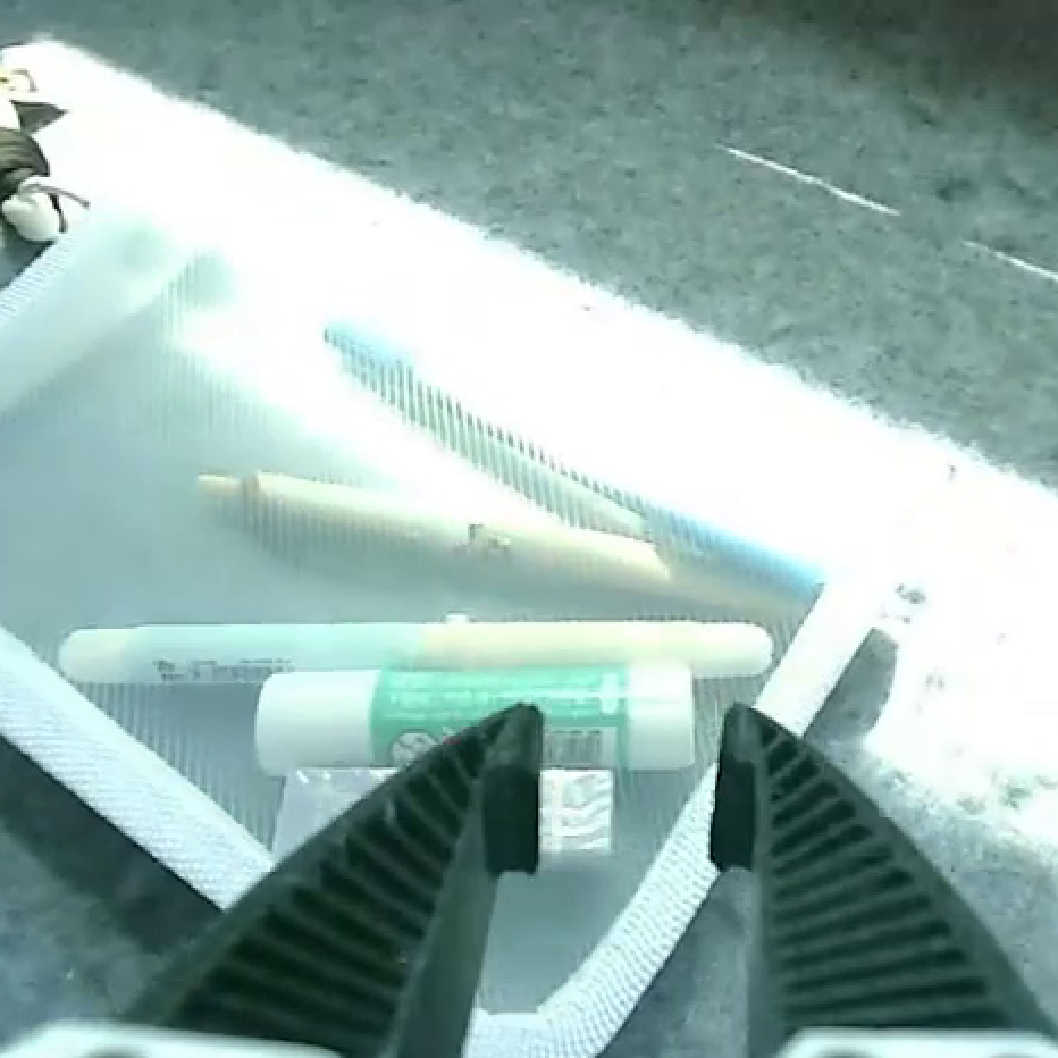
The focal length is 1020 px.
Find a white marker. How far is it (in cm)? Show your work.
Pixel: (157, 652)
Endpoints: (59, 656), (772, 645)
Apparent size = sqrt((772 - 59)^2 + (656 - 645)^2) = 713 px
True size ≈ 14.9 cm
Depth = focal length * true size / apparent size = 1020 * 14.9 / 713 = 21.3 cm
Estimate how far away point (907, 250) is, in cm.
27.4
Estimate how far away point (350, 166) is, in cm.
29.1
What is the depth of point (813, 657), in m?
0.210
